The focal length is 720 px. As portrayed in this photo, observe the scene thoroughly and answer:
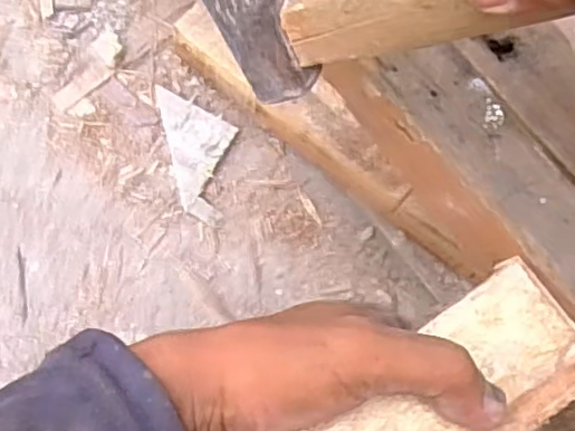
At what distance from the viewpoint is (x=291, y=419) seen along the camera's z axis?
26.7 cm

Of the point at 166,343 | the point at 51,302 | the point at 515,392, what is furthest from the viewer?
the point at 51,302

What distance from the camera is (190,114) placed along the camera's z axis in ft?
1.860

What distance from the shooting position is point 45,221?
1.792ft

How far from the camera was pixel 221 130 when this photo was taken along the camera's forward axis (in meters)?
0.568

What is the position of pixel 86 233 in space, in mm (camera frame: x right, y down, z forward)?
(-155, 14, 546)

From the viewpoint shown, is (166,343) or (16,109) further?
(16,109)

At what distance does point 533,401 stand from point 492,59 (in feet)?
0.980

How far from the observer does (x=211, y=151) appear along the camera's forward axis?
0.562 metres

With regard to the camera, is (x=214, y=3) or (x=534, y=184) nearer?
(x=214, y=3)

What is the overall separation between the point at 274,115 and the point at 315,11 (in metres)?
0.278

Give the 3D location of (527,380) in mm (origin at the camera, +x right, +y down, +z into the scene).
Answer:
(97, 67, 302)

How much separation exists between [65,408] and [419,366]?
128 mm

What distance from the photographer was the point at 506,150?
33.2 cm

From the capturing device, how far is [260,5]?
0.905 ft

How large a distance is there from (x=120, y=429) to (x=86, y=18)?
1.411ft

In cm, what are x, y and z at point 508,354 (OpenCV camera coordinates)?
(9.0, 5.7, 30.4)

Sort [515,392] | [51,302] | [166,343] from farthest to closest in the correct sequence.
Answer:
[51,302] → [515,392] → [166,343]

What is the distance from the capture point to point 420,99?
333mm

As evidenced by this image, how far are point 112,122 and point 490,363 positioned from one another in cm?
37.2

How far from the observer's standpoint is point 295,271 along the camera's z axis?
0.553 meters

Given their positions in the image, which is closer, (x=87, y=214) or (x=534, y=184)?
(x=534, y=184)

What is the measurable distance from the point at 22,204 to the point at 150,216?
3.94 inches
